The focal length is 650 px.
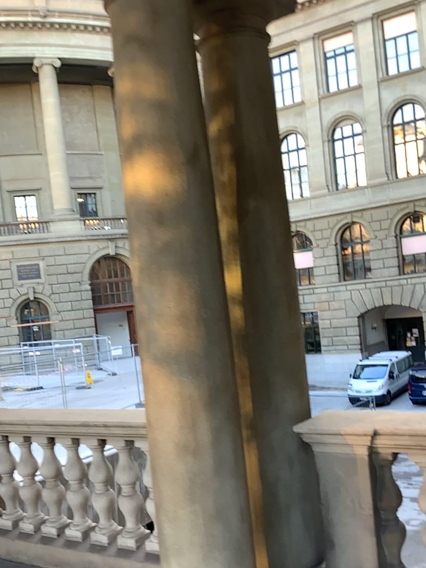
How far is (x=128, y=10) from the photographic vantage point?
8.82 feet

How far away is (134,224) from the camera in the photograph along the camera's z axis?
8.85ft

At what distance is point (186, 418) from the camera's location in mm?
2614

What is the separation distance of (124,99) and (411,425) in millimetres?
1847

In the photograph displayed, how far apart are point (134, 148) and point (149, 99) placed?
0.20 metres

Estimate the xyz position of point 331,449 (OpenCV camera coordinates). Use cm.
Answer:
(55, 77, 299)

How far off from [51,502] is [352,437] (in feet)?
7.58

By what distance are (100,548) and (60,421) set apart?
2.70 ft

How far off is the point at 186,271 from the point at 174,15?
106 centimetres

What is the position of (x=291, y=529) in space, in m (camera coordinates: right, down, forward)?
(0.38, 1.21, 3.14)

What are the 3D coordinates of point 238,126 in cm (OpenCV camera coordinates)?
(13, -77, 323)

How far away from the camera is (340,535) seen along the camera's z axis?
301 cm

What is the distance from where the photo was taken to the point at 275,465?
3150 millimetres

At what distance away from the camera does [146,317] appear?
2.67 metres

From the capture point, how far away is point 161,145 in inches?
105

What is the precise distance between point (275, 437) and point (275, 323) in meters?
0.56

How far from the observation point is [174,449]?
2628 mm

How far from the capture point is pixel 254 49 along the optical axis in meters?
3.25
